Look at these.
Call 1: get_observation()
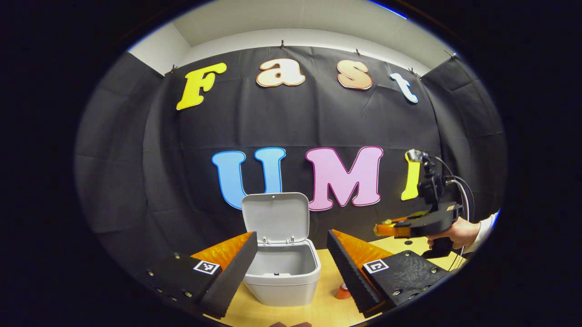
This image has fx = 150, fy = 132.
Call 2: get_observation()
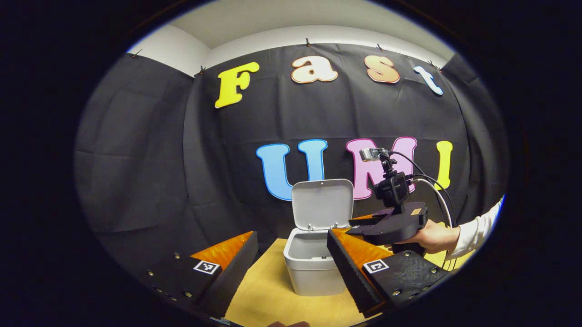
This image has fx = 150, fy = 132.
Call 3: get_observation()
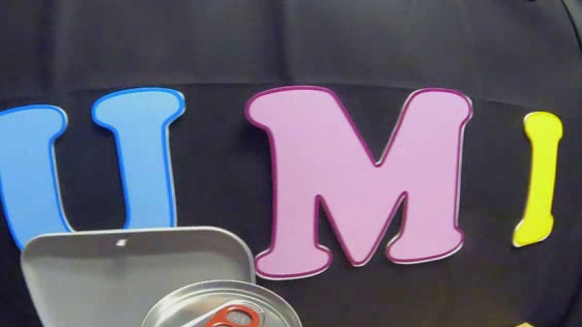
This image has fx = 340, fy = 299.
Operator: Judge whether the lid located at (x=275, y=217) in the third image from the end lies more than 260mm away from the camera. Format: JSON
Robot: {"result": true}
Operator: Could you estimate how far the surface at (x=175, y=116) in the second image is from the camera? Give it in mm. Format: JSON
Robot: {"result_mm": 607}
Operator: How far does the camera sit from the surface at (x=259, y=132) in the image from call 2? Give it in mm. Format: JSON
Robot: {"result_mm": 689}
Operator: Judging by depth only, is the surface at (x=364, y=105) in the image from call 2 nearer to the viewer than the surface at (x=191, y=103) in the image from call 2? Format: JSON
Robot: {"result": true}
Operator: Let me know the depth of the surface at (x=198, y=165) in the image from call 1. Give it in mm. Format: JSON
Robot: {"result_mm": 610}
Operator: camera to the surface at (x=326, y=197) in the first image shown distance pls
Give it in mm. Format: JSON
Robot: {"result_mm": 607}
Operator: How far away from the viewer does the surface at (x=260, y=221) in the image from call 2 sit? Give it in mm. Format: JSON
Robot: {"result_mm": 764}
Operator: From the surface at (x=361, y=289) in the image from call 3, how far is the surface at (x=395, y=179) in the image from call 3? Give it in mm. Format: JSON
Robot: {"result_mm": 205}
